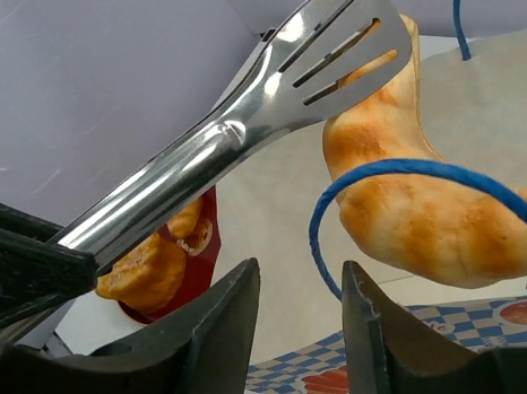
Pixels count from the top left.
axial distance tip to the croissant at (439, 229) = 0.5 inches
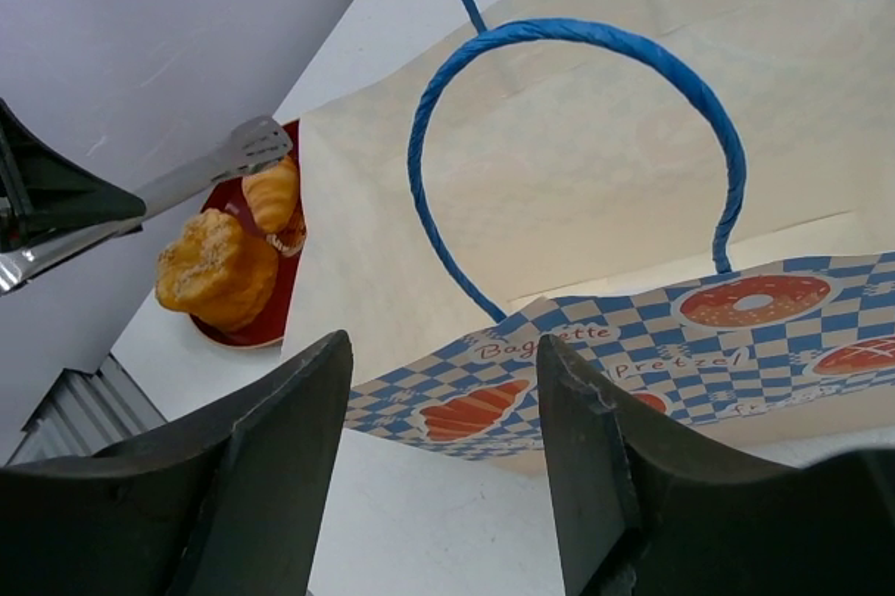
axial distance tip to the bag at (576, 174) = 7.3 inches
